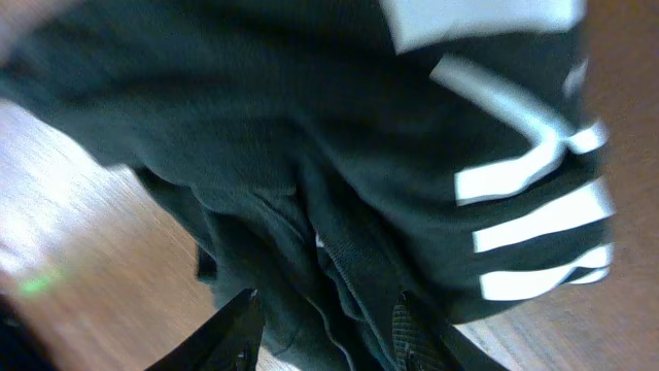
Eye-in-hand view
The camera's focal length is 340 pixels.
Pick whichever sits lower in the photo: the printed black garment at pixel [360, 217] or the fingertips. the fingertips
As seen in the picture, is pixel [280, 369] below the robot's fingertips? yes
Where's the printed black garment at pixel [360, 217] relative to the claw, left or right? right
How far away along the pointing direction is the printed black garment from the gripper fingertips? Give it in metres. 0.04 m
